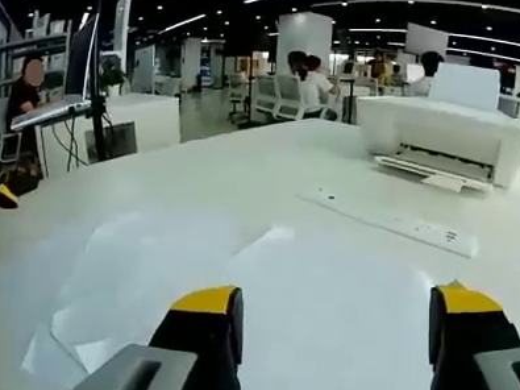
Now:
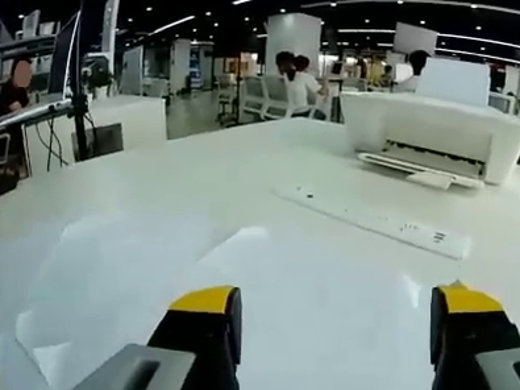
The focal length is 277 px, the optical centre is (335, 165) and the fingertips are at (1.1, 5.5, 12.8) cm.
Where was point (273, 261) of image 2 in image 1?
[298, 259]
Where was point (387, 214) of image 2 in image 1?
[403, 214]
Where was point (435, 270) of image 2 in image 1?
[446, 269]
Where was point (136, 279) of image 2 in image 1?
[167, 277]
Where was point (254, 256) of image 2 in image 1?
[281, 254]
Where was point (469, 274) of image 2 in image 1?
[477, 272]
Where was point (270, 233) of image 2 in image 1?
[295, 233]
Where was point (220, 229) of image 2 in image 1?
[246, 229]
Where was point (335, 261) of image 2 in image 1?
[355, 258]
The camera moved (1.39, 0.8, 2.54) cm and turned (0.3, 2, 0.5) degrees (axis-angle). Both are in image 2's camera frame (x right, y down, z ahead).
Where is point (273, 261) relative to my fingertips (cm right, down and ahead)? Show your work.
In image 1: (298, 259)
Lens distortion: too large to triangulate
Depth by eye ≈ 26.5 cm
Right of the camera ≈ -6.3 cm
Down from the camera ≈ 9.8 cm
From the fingertips = (right, down, depth) - fingertips = (-6.3, 9.8, 26.5) - (1.1, 5.5, 12.8) = (-7.4, 4.3, 13.7) cm
Between the fingers? no
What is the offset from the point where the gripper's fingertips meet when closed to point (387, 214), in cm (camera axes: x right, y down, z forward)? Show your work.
In image 1: (403, 214)
Lens distortion: small
With the camera's turn undone = (403, 214) rotated by (-0.3, -2, -0.5) degrees = (393, 215)
Shift in x = 393 - 387 = 6 px, too small to triangulate
Depth by eye ≈ 38.3 cm
Right of the camera ≈ 7.4 cm
Down from the camera ≈ 6.9 cm
From the fingertips = (right, down, depth) - fingertips = (7.4, 6.9, 38.3) - (1.1, 5.5, 12.8) = (6.3, 1.4, 25.5) cm
Between the fingers? no
